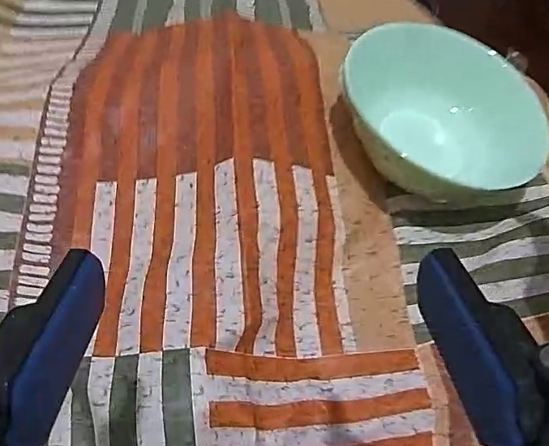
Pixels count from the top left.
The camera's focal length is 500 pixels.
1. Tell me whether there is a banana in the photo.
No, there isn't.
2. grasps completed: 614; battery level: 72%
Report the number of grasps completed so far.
614 grasps have been completed so far.
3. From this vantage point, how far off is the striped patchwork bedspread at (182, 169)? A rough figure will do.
0.28 metres.
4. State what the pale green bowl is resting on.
The bowl is resting on a striped, patchwork-patterned cloth.
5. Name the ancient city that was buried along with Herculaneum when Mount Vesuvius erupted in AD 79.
Pompeii
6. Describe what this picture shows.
A pale green bowl sits on a patchwork cloth with orange, white, green and tan stripes and patches, with two dark gripper fingers at the lower edges of the view.
